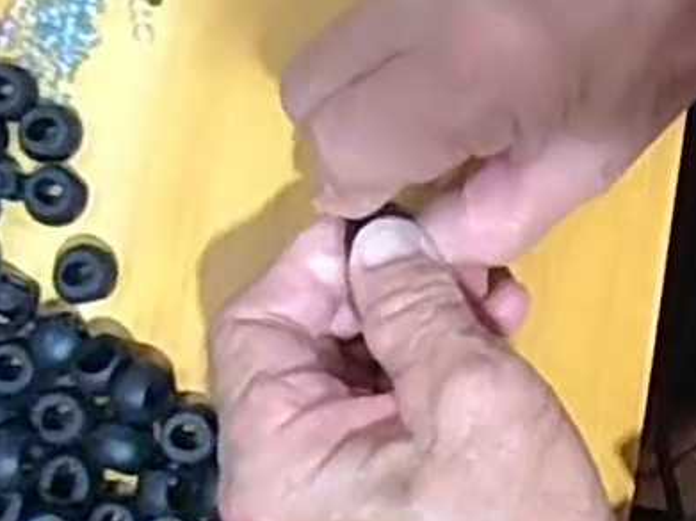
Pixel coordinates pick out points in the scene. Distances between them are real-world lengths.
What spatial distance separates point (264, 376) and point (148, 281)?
0.288ft

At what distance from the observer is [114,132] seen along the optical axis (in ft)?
1.178

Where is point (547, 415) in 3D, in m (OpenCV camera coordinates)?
(0.045, 0.034, 0.256)

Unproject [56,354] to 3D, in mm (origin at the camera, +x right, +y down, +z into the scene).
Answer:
(-80, 26, 336)

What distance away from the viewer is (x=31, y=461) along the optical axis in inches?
13.04

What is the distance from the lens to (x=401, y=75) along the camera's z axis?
253mm

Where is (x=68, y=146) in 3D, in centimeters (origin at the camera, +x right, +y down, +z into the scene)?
(-8.2, -3.4, 35.4)

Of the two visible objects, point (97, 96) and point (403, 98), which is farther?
point (97, 96)

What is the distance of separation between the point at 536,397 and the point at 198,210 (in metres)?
0.134

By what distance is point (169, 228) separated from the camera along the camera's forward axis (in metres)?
0.350

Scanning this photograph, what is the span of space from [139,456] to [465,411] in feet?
0.376

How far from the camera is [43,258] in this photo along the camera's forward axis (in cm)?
35.6

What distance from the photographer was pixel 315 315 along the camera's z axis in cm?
29.5

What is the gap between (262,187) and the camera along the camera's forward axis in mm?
345

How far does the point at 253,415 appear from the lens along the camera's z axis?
0.870 ft

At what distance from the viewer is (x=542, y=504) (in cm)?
24.9

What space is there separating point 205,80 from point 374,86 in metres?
0.110

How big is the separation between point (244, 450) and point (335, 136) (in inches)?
2.87

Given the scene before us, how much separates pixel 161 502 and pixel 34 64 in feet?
0.448
